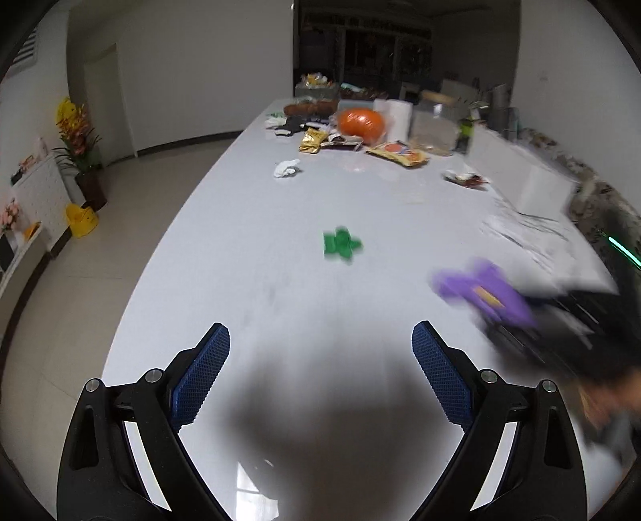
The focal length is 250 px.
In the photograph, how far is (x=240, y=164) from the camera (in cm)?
41.5

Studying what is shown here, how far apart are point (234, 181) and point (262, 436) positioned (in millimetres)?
357

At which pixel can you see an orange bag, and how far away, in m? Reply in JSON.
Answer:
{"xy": [360, 124], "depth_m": 0.448}

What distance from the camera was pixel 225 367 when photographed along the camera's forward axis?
0.531 feet

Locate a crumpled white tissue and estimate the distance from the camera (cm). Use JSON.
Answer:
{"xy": [287, 167], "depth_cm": 36.4}

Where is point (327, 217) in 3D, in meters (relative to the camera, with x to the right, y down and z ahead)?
(0.007, -0.052, 0.296)

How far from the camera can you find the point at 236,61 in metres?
2.030

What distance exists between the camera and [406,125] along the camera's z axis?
496 mm

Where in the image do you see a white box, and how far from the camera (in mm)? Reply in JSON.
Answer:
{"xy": [525, 176], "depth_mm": 299}

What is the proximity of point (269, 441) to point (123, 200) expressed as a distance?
2617 millimetres

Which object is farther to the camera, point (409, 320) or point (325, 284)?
point (325, 284)

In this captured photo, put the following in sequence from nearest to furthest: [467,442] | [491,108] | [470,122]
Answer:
[467,442]
[491,108]
[470,122]

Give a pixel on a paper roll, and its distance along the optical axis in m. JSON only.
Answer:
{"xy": [398, 114], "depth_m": 0.475}

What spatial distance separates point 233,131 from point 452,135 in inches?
116.71

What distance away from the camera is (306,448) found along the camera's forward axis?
0.406 feet

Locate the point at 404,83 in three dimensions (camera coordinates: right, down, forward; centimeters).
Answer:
(149.3, -318.6, 342.0)

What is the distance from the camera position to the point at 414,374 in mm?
161

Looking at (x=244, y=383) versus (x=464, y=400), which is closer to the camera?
(x=464, y=400)

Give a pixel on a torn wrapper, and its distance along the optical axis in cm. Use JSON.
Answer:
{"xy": [466, 178], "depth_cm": 40.3}

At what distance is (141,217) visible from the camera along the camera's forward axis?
1567 mm

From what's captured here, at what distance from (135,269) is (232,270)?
142.4 centimetres

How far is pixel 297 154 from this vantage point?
1.451ft
